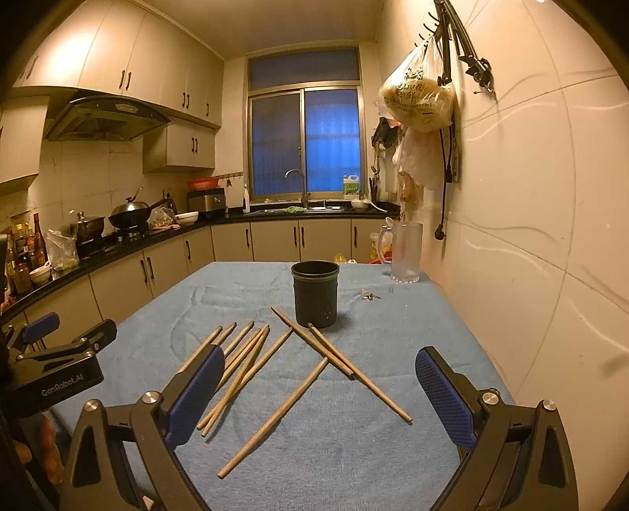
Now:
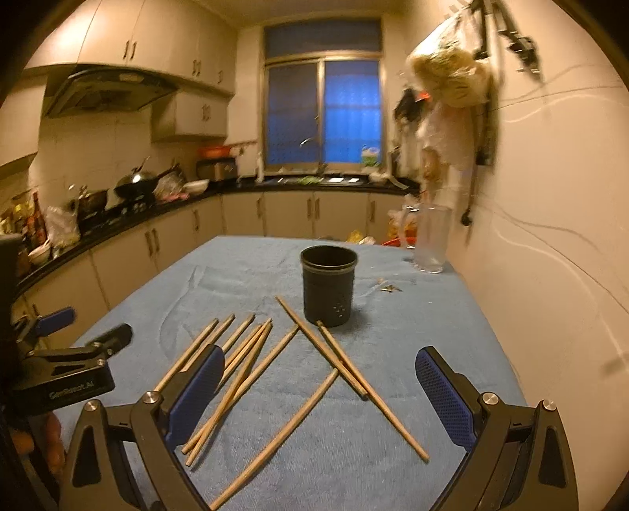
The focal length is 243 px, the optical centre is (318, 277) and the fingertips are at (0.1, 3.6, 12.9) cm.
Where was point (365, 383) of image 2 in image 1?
[352, 366]
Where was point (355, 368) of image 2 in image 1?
[342, 355]
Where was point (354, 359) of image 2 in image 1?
[342, 350]
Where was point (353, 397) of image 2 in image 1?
[342, 378]
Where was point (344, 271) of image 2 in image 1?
[328, 278]
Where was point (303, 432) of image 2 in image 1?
[302, 406]
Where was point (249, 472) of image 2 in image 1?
[255, 439]
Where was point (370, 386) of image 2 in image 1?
[356, 368]
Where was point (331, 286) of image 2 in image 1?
[319, 293]
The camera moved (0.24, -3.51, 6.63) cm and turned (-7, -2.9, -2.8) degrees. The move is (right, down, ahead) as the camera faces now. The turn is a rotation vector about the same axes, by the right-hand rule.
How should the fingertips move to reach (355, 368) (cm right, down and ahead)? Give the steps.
In image 1: (342, 355)
Lens distortion: small
Corrected for the turn = (342, 355) rotated by (7, 2.9, 2.8) degrees = (351, 325)
Parallax in y = 325 - 368 = -43 px
Pixels from centre = 325 - 277 = 48 px
Depth = (focal length * move down - pixels from centre * move ahead) / parallax = (243 * (-3.51) - 48 * 6.63) / (-43) = (-852.93 - 318.24) / (-43) = -1171.17 / (-43) = 27.2 cm
Right of the camera: about 4.4 cm
Down from the camera: about 10.8 cm
Offset = (right, down, depth) - fingertips = (4.4, 10.8, 27.2) - (0.1, 3.6, 12.9) = (4.3, 7.2, 14.3) cm
Between the fingers? no
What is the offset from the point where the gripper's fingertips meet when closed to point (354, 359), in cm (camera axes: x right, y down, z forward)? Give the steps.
In image 1: (342, 350)
Lens distortion: small
Corrected for the turn = (342, 350) rotated by (7, 2.9, 2.8) degrees = (351, 320)
Parallax in y = 320 - 359 = -39 px
Pixels from centre = 320 - 277 = 43 px
Depth = (focal length * move down - pixels from centre * move ahead) / parallax = (243 * (-3.51) - 43 * 6.63) / (-39) = (-852.93 - 285.09) / (-39) = -1138.02 / (-39) = 29.2 cm
Right of the camera: about 4.6 cm
Down from the camera: about 10.4 cm
Offset = (right, down, depth) - fingertips = (4.6, 10.4, 29.2) - (0.1, 3.6, 12.9) = (4.5, 6.8, 16.3) cm
Between the fingers? no
